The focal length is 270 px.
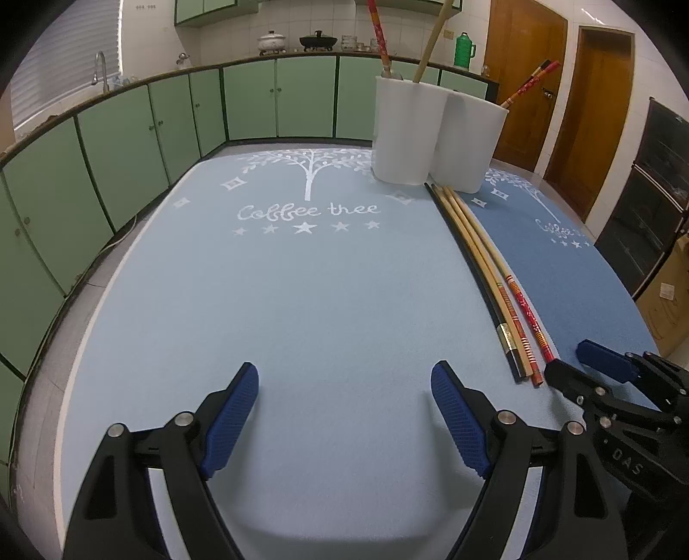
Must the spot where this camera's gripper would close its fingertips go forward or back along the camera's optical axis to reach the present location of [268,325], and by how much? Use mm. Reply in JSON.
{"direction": "forward", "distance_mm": 19}

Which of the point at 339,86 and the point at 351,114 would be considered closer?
the point at 339,86

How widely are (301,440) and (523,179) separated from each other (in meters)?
0.520

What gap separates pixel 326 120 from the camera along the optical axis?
5.628 ft

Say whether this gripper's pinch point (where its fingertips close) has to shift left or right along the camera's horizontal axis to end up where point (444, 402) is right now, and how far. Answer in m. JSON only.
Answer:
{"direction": "right", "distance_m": 0.042}

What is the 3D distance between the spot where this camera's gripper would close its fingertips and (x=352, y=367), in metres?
0.008

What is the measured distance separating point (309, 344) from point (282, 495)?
0.269ft

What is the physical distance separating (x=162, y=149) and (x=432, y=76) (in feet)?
6.042

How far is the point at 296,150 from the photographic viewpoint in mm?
340

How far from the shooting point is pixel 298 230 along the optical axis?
0.211 m

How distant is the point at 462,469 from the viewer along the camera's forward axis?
9.9 cm

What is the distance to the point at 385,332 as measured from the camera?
0.151 meters

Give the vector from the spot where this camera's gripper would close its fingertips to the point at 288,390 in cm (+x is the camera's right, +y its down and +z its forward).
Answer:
(-2.8, 1.4, -0.5)

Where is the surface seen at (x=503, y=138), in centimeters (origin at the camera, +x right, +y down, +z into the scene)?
(161.0, -156.9, 198.0)

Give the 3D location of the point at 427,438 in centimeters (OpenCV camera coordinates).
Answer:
(4.1, 7.1, 11.1)

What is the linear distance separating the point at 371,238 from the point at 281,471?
174mm

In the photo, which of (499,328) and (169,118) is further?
(169,118)

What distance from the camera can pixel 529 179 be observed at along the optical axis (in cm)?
192.6

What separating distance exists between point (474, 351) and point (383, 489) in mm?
96

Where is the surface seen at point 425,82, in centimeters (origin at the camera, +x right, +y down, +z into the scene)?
(57.7, -150.4, 137.5)

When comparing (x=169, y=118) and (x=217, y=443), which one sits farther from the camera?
(x=169, y=118)

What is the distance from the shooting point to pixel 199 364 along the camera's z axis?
129mm

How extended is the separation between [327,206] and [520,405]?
22.4cm

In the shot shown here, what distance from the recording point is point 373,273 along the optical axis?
0.598 feet

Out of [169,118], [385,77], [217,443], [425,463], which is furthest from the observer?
[169,118]

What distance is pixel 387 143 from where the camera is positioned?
248 mm

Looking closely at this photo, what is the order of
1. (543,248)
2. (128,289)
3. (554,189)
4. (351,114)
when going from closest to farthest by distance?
(128,289) < (543,248) < (351,114) < (554,189)
